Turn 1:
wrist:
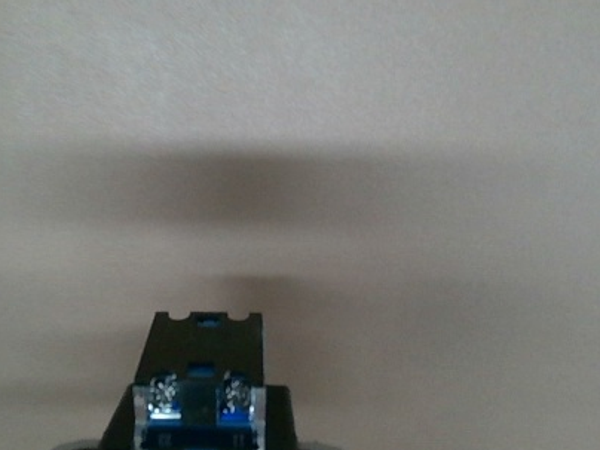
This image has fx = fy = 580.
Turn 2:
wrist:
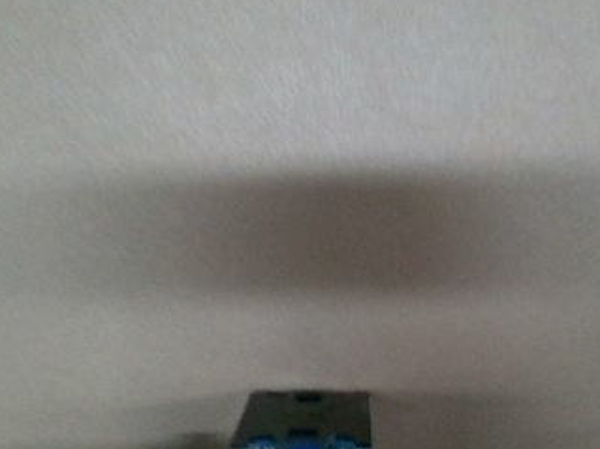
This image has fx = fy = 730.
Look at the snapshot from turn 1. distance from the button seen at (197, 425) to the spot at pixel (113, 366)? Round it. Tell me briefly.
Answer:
Roughly 5 inches in a straight line.
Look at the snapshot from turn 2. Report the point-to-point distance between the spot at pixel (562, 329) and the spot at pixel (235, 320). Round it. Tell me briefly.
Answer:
About 3 inches apart.
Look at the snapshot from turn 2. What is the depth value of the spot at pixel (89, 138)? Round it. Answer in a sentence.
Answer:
It's roughly 7 inches from the lens.
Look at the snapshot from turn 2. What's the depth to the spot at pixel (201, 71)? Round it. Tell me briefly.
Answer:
Roughly 7 inches.
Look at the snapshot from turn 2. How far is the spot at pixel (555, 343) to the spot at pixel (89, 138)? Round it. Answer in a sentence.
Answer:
They're about 5 inches apart.
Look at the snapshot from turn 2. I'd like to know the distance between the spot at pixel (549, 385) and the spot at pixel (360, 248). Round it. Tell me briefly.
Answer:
Just about 2 inches.
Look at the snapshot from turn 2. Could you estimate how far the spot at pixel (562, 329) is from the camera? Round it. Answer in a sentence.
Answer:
It's roughly 7 inches from the lens.
